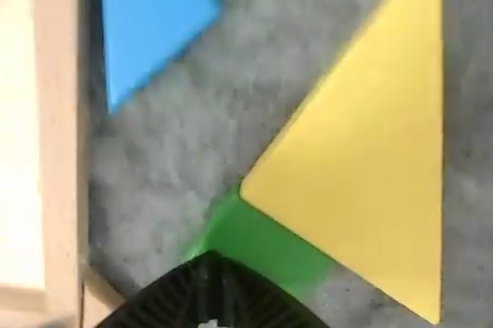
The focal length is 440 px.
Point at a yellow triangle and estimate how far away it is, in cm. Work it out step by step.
Location: (374, 177)
Edge pixels: (272, 141), (442, 143)
Apparent size = √((442 − 272)² + (143 − 141)²) = 170 px
Physical size ≈ 3.9 cm
Distance from the camera = focal length × physical size / apparent size = 440 × 3.9 / 170 = 10.1 cm
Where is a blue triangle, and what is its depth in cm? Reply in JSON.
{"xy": [147, 12], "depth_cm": 9.0}
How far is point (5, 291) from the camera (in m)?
0.127
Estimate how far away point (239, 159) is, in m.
0.114
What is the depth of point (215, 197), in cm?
11.8
